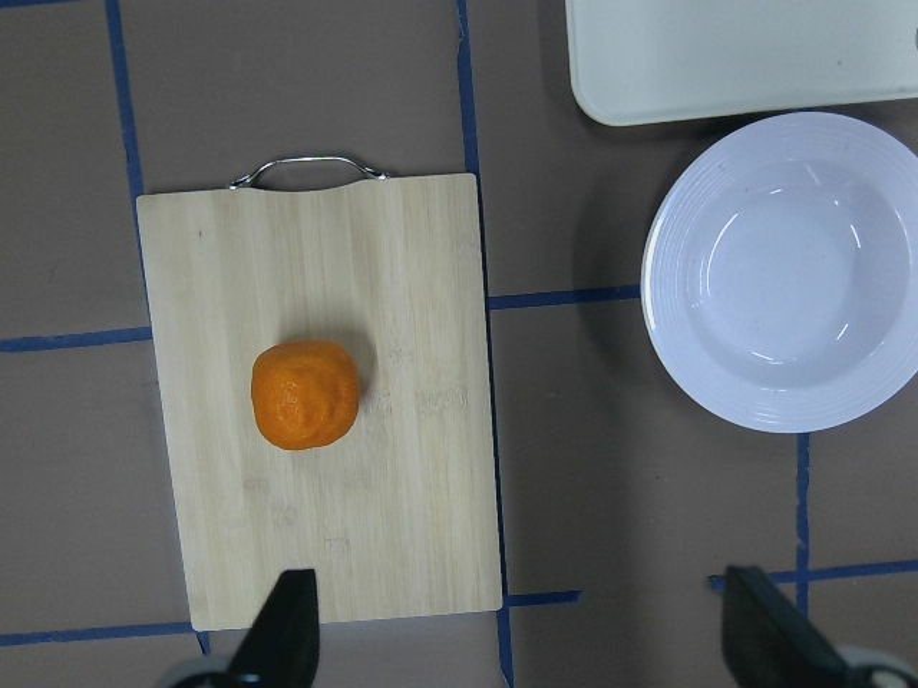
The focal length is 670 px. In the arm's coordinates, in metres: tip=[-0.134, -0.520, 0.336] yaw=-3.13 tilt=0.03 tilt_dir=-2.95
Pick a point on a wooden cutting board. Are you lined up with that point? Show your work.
Wooden cutting board: at (367, 265)
Spot straight below the gripper: (470, 375)
Error right in the image: about -0.072 m
Error up in the image: about 0.082 m
Image right, in the arm's axes = (cos(yaw), sin(yaw)) = (cos(-3.13), sin(-3.13)) = (-1.000, -0.012)
Image up, in the arm's axes = (-sin(yaw), cos(yaw)) = (0.012, -1.000)
Move = error right * image right + error up * image up = -0.072 * (-1.000, -0.012) + 0.082 * (0.012, -1.000) = (0.073, -0.081) m
Goal = tip + move = (-0.134, -0.520) + (0.073, -0.081) = (-0.061, -0.601) m
Length of the move = sqrt(0.073^2 + (-0.081)^2) = 0.109 m
Lined up (within 0.02 m)? 0.109 >= 0.02, so no
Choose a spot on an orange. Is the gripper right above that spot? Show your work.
Orange: at (304, 380)
Spot straight below the gripper: (470, 375)
Error right in the image: about -0.108 m
Error up in the image: about 0.009 m
Image right, in the arm's axes = (cos(yaw), sin(yaw)) = (cos(-3.13), sin(-3.13)) = (-1.000, -0.012)
Image up, in the arm's axes = (-sin(yaw), cos(yaw)) = (0.012, -1.000)
Move = error right * image right + error up * image up = -0.108 * (-1.000, -0.012) + 0.009 * (0.012, -1.000) = (0.108, -0.008) m
Goal = tip + move = (-0.134, -0.520) + (0.108, -0.008) = (-0.026, -0.528) m
Length of the move = sqrt(0.108^2 + (-0.008)^2) = 0.108 m
Lined up (within 0.02 m)? 0.108 >= 0.02, so no
